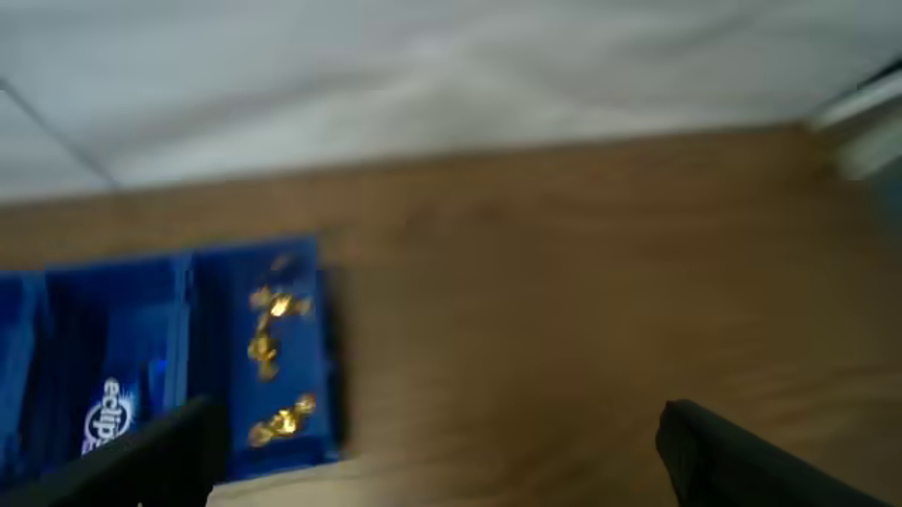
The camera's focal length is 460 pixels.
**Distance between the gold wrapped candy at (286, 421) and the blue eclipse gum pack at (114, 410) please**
Taking depth into account, the gold wrapped candy at (286, 421) and the blue eclipse gum pack at (114, 410) are 122 mm apart.

